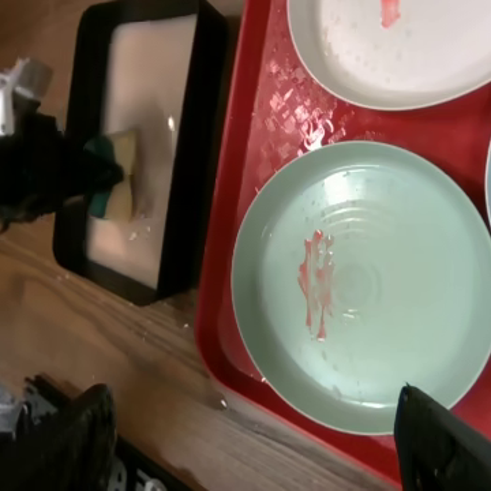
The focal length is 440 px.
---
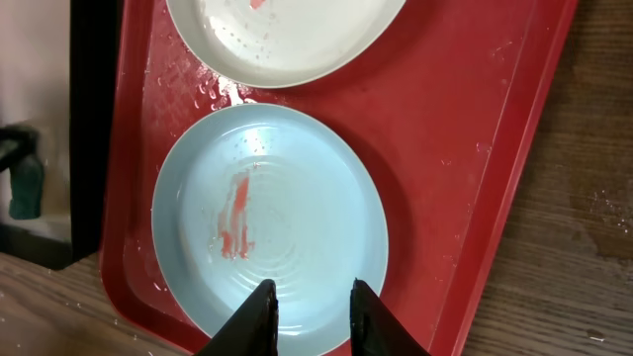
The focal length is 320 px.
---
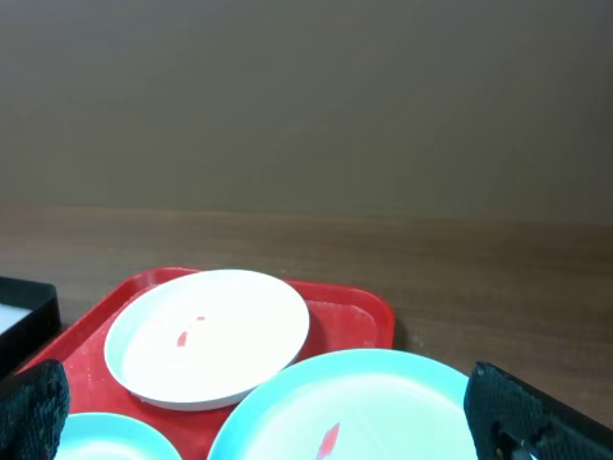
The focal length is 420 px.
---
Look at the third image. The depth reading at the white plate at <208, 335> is 39cm.
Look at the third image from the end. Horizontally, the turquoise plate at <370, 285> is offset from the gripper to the right.
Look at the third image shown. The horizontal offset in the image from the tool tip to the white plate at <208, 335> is 6cm to the left.
